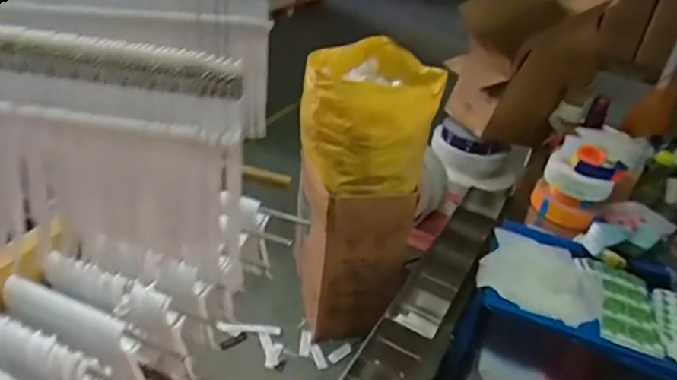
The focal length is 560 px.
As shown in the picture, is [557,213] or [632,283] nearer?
[632,283]

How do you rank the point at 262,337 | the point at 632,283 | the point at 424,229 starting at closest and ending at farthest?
the point at 632,283, the point at 262,337, the point at 424,229

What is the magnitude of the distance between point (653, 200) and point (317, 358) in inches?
52.32

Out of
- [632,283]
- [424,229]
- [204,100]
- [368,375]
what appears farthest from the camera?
[424,229]

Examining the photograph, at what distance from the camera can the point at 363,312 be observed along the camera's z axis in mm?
1698

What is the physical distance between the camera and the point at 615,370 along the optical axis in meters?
1.334

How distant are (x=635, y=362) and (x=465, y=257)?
509 millimetres

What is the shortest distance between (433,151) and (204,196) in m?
2.187

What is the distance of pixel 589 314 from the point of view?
1424 mm

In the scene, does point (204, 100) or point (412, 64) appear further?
point (412, 64)

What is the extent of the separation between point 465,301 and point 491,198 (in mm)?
520

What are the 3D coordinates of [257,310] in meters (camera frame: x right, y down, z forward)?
(-0.258, 0.384, 1.772)

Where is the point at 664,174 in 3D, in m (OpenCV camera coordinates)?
(1.169, -0.056, 1.995)

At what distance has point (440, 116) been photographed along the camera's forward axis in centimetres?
239.0

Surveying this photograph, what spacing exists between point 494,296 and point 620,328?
0.312 metres

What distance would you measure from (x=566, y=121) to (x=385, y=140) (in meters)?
1.234

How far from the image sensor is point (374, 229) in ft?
5.078

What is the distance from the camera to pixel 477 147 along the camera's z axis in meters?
2.272

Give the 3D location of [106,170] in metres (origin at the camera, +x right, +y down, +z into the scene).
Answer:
(-0.069, -0.006, 0.164)

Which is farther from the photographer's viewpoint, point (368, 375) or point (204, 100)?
point (368, 375)

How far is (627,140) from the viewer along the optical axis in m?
2.145

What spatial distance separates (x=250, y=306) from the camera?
1.755 m

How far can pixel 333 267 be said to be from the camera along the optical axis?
1605 mm
